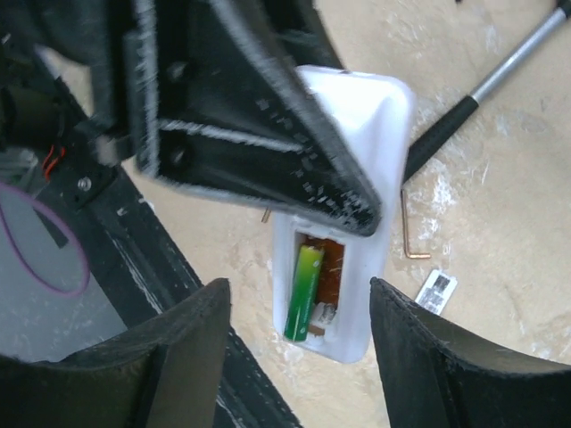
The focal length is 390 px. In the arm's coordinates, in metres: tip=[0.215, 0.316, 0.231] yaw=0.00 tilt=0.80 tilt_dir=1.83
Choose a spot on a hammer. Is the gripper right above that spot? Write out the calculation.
Hammer: at (432, 140)
Spot straight below the gripper: (308, 279)
Gap right in the image ~ 0.061 m
Gap up in the image ~ 0.082 m
Image right, in the arm's axes = (cos(yaw), sin(yaw)) = (cos(0.00), sin(0.00)) = (1.000, 0.000)
Image up, in the arm's axes = (-sin(yaw), cos(yaw)) = (0.000, 1.000)
Move = gap right * image right + gap up * image up = 0.061 * (1.000, 0.000) + 0.082 * (0.000, 1.000) = (0.061, 0.082) m
New position = tip + move = (0.215, 0.316) + (0.061, 0.082) = (0.276, 0.398) m
Distance to move = sqrt(0.061**2 + 0.082**2) = 0.102 m
Lined up (within 0.02 m)? 0.102 >= 0.02, so no
